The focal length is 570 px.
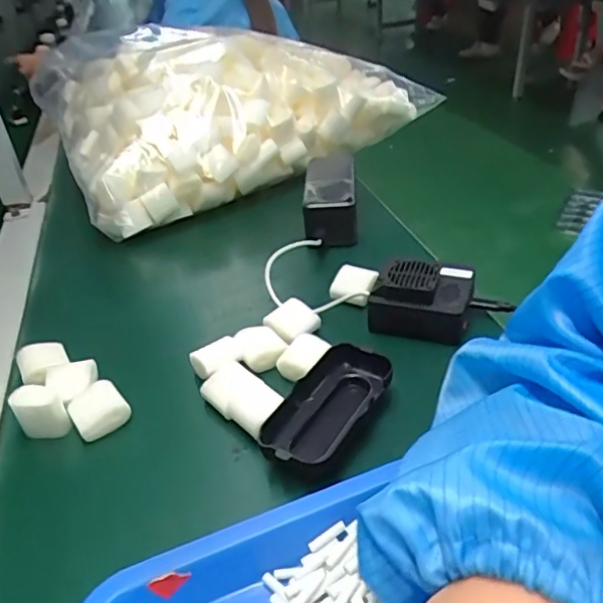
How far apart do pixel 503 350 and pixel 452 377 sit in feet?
0.167

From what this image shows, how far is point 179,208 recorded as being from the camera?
66.3 cm

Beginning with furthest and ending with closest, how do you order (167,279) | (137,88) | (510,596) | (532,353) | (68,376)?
(137,88) → (167,279) → (68,376) → (532,353) → (510,596)

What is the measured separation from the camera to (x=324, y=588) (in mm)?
292

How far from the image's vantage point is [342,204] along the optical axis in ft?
1.895

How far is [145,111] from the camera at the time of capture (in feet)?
2.231

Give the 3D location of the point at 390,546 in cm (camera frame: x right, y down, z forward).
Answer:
(3.6, 9.9, 23.2)

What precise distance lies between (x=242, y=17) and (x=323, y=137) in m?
0.804

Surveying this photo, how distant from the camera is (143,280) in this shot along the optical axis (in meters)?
0.615

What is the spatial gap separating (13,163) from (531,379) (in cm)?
71.2

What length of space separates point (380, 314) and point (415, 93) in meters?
0.414

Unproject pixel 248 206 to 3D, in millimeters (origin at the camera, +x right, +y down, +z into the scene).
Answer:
(-66, -118, 710)

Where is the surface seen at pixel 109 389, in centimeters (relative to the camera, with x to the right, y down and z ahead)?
(-14.1, 6.4, 41.7)

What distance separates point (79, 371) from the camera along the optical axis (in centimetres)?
43.8

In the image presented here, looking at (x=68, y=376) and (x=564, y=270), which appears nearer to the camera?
(x=564, y=270)

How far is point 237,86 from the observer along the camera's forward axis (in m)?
0.673

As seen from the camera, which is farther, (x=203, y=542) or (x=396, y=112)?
(x=396, y=112)

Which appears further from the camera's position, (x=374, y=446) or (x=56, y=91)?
(x=56, y=91)

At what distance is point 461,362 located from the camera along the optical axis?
0.355m

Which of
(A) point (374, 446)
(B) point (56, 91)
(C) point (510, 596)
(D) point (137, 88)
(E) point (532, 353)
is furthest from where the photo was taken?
(B) point (56, 91)

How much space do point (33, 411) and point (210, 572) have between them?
183 mm

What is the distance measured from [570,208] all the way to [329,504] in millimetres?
2159

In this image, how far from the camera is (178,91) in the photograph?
0.677m
